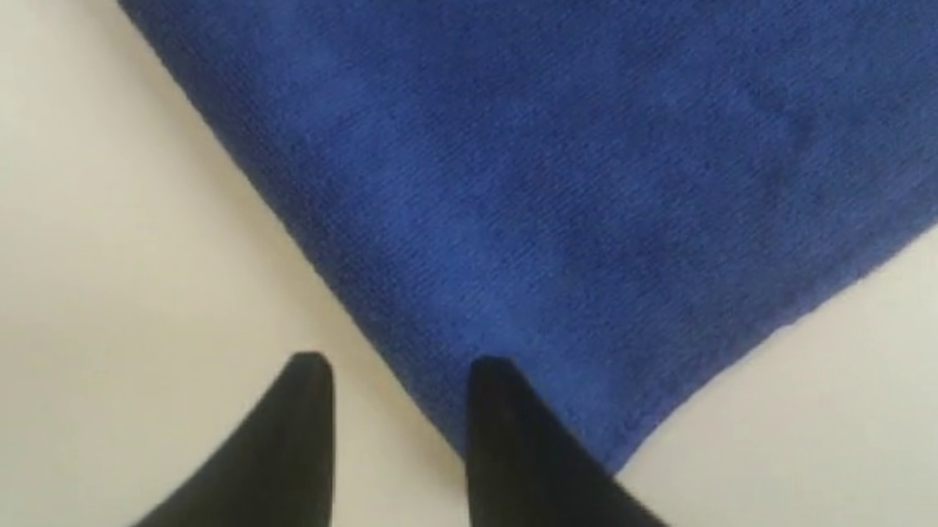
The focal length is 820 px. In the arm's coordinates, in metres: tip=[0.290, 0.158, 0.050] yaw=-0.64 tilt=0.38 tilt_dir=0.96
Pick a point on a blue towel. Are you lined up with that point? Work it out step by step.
Blue towel: at (581, 99)
Going straight down, the gripper lands at: (395, 373)
Error right in the image ≈ 0.036 m
Error up in the image ≈ 0.053 m
Image right, in the arm's axes = (cos(yaw), sin(yaw)) = (cos(-0.64), sin(-0.64)) = (0.802, -0.597)
Image up, in the arm's axes = (-sin(yaw), cos(yaw)) = (0.597, 0.802)
Move = error right × image right + error up × image up = 0.036 × (0.802, -0.597) + 0.053 × (0.597, 0.802) = (0.061, 0.021) m
Goal = tip + move = (0.290, 0.158) + (0.061, 0.021) = (0.351, 0.179) m
Length of the move = √(0.061² + 0.021²) = 0.065 m
Lined up (within 0.02 m)? 0.065 ≥ 0.02, so no
